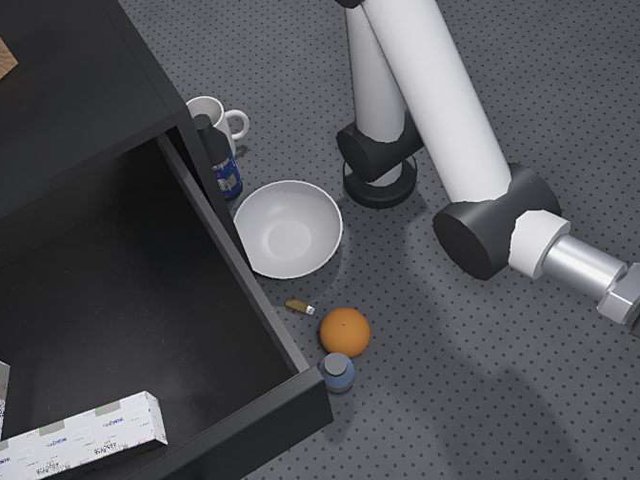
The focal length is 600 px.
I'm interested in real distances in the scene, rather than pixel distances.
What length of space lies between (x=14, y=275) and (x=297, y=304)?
44.4 cm

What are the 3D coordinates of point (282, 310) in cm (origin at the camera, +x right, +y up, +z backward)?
(-6.1, -11.3, -95.2)

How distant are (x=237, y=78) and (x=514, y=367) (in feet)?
2.407

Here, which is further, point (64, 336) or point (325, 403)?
point (64, 336)

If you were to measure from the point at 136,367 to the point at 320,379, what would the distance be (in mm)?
242

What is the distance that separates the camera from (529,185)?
67.3 cm

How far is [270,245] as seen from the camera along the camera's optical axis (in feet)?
3.288

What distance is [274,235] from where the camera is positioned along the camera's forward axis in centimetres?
101.0

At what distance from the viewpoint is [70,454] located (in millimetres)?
490

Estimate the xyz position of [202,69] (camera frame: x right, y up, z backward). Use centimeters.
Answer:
(-23.9, 34.7, -119.8)

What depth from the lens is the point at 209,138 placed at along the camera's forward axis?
91.2cm

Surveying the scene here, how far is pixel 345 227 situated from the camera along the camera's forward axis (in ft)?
3.325

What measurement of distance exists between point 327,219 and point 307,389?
62.1 cm

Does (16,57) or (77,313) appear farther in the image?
(77,313)

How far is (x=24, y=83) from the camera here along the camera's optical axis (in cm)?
51.3

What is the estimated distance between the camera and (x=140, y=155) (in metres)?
0.607

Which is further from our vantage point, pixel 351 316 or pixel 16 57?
pixel 351 316
